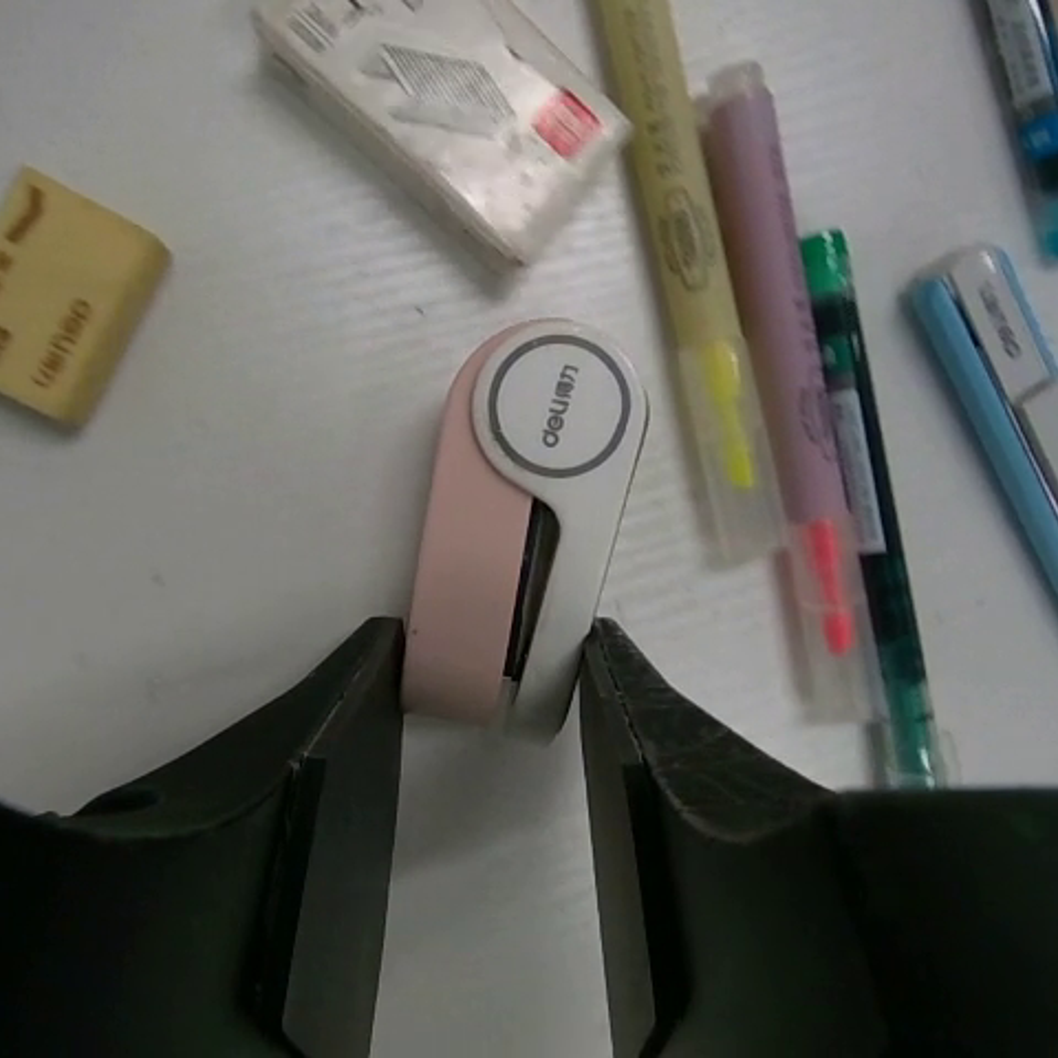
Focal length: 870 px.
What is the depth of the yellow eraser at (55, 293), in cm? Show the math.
True size ≈ 3.2 cm
Edges: (2, 392), (102, 206)
Size in the image = √((102 - 2)² + (392 - 206)²) = 211 px
Depth = focal length × true size / size in the image = 870 × 3.2 / 211 = 13.2 cm
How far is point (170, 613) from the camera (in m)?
0.14
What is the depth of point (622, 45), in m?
0.15
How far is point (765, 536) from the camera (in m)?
0.16
